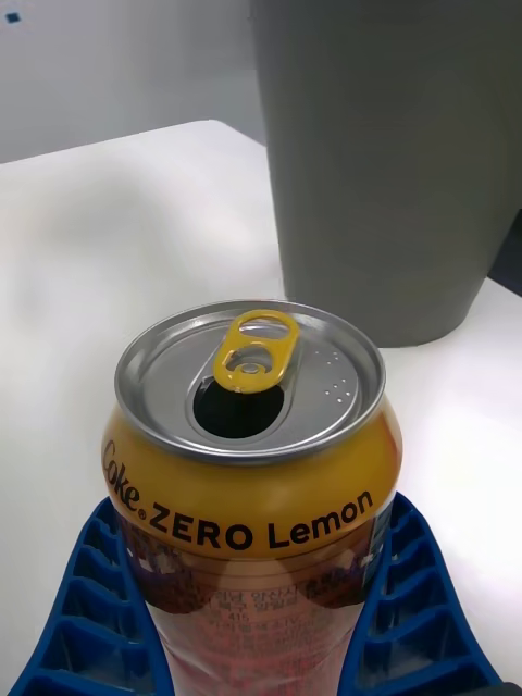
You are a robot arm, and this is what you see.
Ranking the spot at pixel column 33, row 372 and the gray bin at column 390, row 163 by distance from the camera, which comes out farther? Format: JSON
Answer: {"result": "spot at pixel column 33, row 372"}
I'd like the distance from the camera to the spot at pixel column 434, row 66. I need it in centimeters. Roughly is fine. Format: JSON
Answer: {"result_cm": 19}
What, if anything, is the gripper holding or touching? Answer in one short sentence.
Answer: The gripper is holding an opened drink can.
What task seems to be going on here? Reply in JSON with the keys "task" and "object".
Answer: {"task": "picking up or moving a drink can, perhaps to throw it into a bin", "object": "opened drink can"}
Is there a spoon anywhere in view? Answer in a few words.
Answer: No, no spoon is visible.
